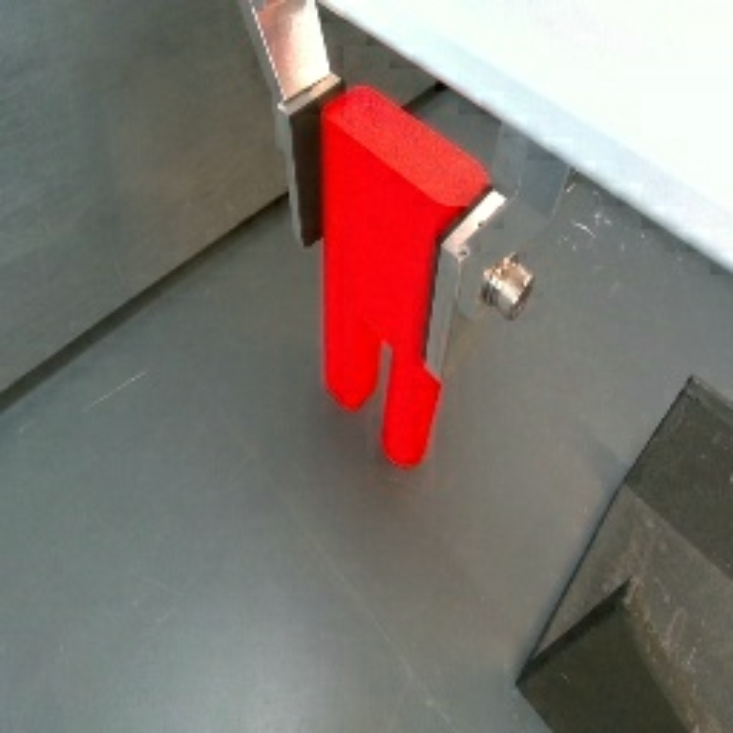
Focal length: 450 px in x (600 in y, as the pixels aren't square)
point (75, 38) or point (250, 708) farther away: point (75, 38)
point (536, 204) or point (302, 585) farther away: point (302, 585)
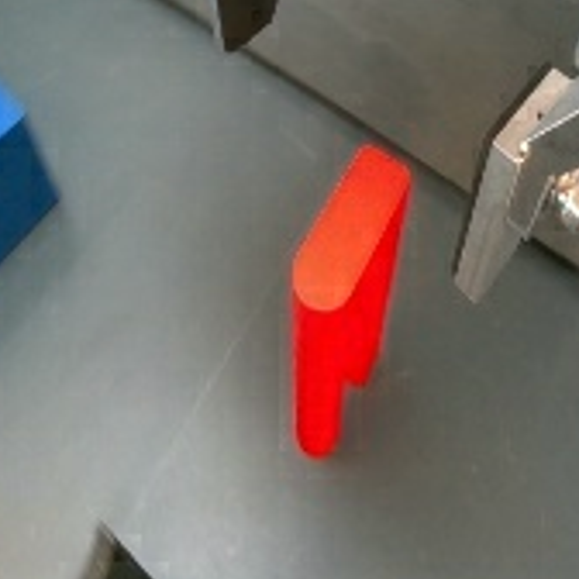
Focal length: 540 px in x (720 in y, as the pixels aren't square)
point (404, 32) or point (418, 556) farther away: point (404, 32)
point (408, 315) or point (160, 143) farther away: point (160, 143)
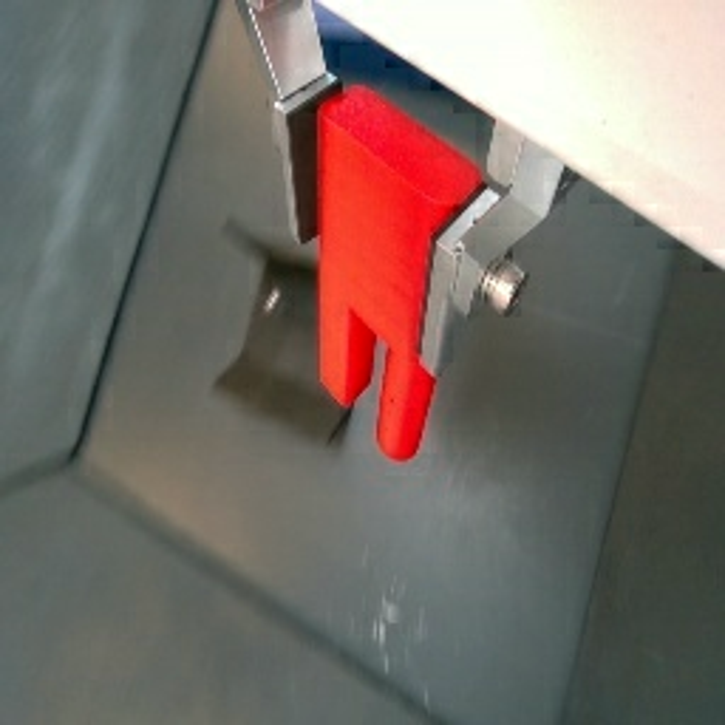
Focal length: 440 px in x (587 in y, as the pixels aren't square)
point (239, 516) or point (596, 392) farther away: point (239, 516)
point (429, 341) or point (434, 43) farther away: point (429, 341)
